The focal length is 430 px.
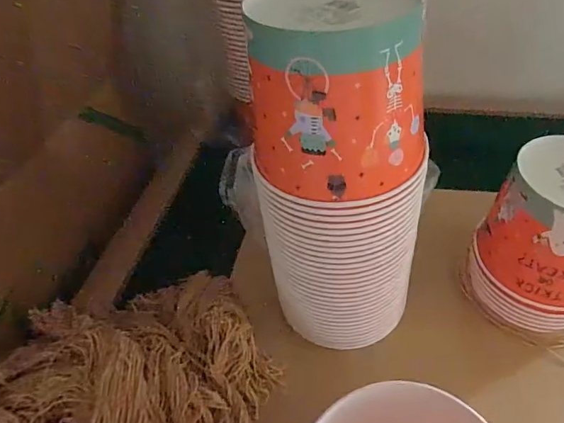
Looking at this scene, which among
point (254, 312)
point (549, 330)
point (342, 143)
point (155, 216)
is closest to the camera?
point (342, 143)

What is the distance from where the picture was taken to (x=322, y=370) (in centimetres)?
60.1

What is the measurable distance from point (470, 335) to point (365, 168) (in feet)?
1.11

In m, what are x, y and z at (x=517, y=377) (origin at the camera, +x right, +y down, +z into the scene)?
(0.282, 0.199, 0.482)

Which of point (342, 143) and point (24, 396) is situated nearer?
point (342, 143)

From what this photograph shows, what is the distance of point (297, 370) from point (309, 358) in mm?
24

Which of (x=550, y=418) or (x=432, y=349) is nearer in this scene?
(x=550, y=418)

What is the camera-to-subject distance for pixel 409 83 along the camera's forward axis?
11.73 inches

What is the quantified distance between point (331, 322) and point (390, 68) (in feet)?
0.99

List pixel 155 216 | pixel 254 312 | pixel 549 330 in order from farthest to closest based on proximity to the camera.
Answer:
pixel 155 216, pixel 254 312, pixel 549 330

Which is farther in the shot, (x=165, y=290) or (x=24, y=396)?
(x=165, y=290)

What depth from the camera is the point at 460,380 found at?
0.53m

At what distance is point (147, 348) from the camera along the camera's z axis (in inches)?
17.85

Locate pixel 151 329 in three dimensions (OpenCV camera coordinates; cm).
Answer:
(-13.8, 12.8, 50.0)

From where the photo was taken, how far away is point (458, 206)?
1.911 ft

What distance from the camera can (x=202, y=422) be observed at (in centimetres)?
41.5

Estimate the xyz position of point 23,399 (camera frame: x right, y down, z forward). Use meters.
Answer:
(-0.230, 0.170, 0.436)

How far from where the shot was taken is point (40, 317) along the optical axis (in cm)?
53.7

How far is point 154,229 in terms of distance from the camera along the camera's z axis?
2.299ft

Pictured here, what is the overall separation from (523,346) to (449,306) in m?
0.10

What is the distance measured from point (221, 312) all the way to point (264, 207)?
139mm

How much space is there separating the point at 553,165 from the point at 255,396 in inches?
16.01

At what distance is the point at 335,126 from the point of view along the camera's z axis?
29.6cm
